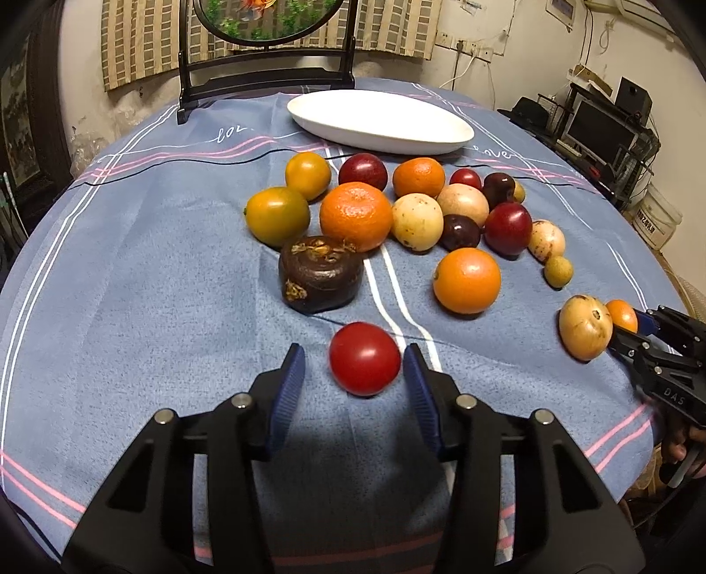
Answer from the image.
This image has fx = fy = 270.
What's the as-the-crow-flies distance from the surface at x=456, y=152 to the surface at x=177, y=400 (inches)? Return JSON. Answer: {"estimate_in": 15.0}
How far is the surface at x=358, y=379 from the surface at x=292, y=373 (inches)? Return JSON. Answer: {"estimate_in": 1.0}
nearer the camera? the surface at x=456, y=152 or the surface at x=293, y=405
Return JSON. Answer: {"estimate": "surface at x=293, y=405"}
